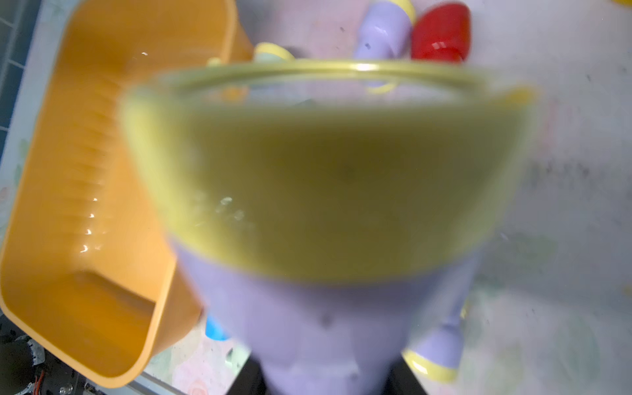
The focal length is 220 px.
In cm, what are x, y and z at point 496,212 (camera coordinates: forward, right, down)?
(18.4, 14.8, 0.6)

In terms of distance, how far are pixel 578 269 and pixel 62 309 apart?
0.497 metres

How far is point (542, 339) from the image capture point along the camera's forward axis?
6.64 inches

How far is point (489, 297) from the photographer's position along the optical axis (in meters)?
0.181

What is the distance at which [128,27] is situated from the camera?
280 millimetres

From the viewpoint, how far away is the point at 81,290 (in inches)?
10.95

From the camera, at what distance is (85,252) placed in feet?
1.002

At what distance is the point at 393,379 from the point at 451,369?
0.122 m

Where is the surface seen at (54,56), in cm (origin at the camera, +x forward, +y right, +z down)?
(25.6, -30.4, -15.9)

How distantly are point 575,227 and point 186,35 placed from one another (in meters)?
0.438

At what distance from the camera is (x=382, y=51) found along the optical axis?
7.64 inches

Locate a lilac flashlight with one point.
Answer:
[325,307]

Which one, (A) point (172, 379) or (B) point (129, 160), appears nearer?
(A) point (172, 379)

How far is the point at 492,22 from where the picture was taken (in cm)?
20.6

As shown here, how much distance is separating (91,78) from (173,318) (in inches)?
11.97

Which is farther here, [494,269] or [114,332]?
[114,332]

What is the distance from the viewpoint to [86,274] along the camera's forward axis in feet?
0.982

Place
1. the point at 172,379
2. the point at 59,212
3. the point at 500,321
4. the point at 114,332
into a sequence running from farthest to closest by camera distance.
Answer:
the point at 59,212 → the point at 172,379 → the point at 114,332 → the point at 500,321
